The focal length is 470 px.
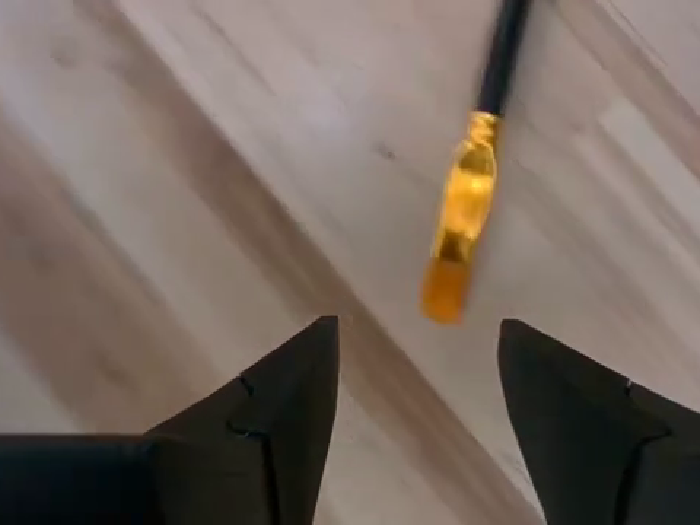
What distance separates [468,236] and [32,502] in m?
0.109

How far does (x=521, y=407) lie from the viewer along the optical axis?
90mm

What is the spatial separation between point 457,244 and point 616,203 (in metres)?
0.044

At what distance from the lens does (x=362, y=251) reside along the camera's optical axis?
0.431 feet

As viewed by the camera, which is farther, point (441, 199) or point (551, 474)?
point (441, 199)

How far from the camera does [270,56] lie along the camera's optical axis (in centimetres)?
13.5

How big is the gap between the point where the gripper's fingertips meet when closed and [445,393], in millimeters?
27

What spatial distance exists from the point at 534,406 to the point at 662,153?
83 mm

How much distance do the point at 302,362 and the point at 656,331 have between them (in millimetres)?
99

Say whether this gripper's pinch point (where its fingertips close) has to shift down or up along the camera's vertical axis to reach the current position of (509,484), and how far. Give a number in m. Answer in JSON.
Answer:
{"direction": "down", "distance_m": 0.041}

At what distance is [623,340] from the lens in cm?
12.2

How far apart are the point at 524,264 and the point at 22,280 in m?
0.145

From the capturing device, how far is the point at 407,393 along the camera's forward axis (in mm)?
130

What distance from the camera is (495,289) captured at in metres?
0.127

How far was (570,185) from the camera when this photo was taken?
0.408 ft

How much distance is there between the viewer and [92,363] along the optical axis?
0.141 m

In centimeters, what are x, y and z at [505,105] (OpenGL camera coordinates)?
(4.2, 4.2, -12.5)

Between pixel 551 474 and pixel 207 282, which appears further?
pixel 207 282

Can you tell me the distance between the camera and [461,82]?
0.128 metres

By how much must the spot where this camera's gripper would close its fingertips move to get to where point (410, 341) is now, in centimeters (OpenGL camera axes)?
(0.0, -0.2, -2.1)

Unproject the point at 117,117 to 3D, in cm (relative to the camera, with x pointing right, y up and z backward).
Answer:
(-6.7, 4.2, -14.1)

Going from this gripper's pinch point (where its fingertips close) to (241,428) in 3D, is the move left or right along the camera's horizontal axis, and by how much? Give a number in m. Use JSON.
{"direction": "left", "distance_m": 0.031}

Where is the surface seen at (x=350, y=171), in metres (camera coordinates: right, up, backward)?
(0.000, 0.025, -0.132)

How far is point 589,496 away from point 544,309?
64 millimetres

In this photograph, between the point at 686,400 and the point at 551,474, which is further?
the point at 686,400
